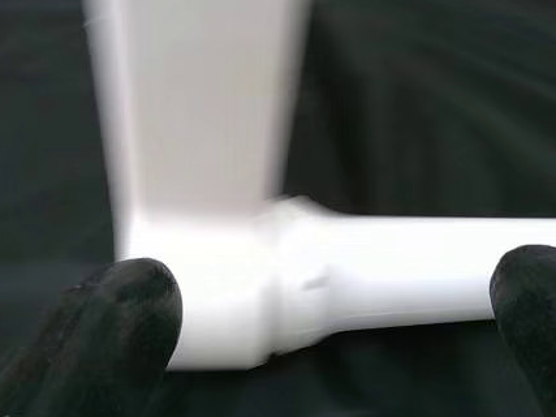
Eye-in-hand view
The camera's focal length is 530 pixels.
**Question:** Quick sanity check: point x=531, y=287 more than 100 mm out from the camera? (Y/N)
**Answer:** N

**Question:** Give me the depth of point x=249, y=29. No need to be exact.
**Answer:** 103 mm

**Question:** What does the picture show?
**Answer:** A blurry close-up shows a white object with an upright part and a sideways arm meeting at a corner, with two dark gripper fingertips in front and a dark background behind.

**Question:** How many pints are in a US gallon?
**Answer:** There are 8 US pints in a US gallon.

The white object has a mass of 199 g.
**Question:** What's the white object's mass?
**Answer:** 199 g

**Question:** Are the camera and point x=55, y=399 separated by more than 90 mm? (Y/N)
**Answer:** N

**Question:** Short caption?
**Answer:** White object between dark gripper fingers

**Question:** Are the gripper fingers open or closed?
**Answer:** The gripper fingers are open, spread wide apart.

